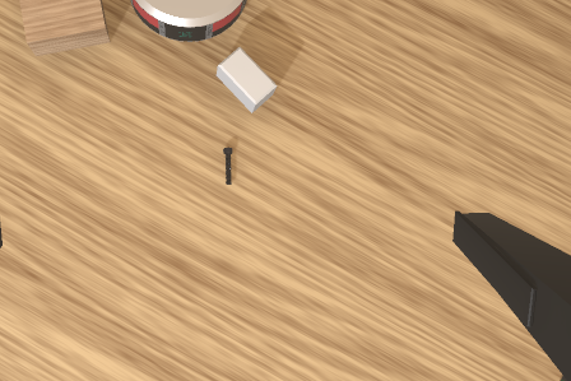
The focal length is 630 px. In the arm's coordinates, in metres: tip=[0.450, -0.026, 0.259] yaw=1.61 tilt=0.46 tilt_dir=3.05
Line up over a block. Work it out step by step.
Block: at (246, 79)
Where the gripper would land: (198, 257)
Gap right in the picture ~ 0.031 m
Gap up in the picture ~ 0.113 m
Picture right, in the arm's axes = (cos(yaw), sin(yaw)) = (cos(1.61), sin(1.61)) = (-0.039, 0.999)
Picture up, in the arm's axes = (-sin(yaw), cos(yaw)) = (-0.999, -0.039)
Move = gap right * picture right + gap up * picture up = 0.031 * (-0.039, 0.999) + 0.113 * (-0.999, -0.039) = (-0.114, 0.027) m
New position = tip + move = (0.450, -0.026) + (-0.114, 0.027) = (0.336, 0.001) m
Distance to move = sqrt((-0.114)**2 + 0.027**2) = 0.117 m
Lined up to begin with (within 0.02 m)? 0.117 >= 0.02, so no
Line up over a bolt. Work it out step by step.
Bolt: at (228, 165)
Where the gripper would land: (198, 257)
Gap right in the picture ~ 0.020 m
Gap up in the picture ~ 0.060 m
Picture right, in the arm's axes = (cos(yaw), sin(yaw)) = (cos(1.61), sin(1.61)) = (-0.039, 0.999)
Picture up, in the arm's axes = (-sin(yaw), cos(yaw)) = (-0.999, -0.039)
Move = gap right * picture right + gap up * picture up = 0.020 * (-0.039, 0.999) + 0.060 * (-0.999, -0.039) = (-0.061, 0.018) m
New position = tip + move = (0.450, -0.026) + (-0.061, 0.018) = (0.389, -0.008) m
Distance to move = sqrt((-0.061)**2 + 0.018**2) = 0.064 m
Lined up to begin with (within 0.02 m)? 0.064 >= 0.02, so no
